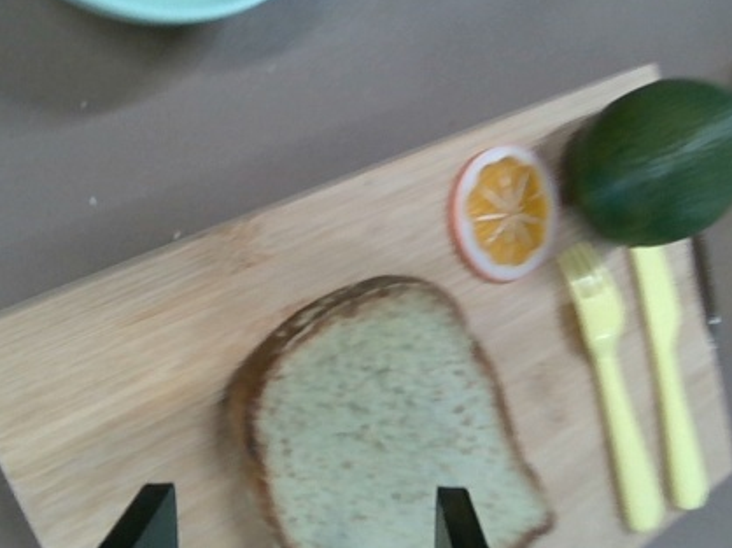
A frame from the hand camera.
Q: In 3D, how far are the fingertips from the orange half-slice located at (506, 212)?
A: 6.8 in
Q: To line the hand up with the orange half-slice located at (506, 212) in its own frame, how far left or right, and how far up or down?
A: 3.1 in right; 2.8 in up
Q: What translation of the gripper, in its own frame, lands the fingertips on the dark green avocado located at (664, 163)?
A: 5.3 in right; 3.6 in up; 4.4 in forward
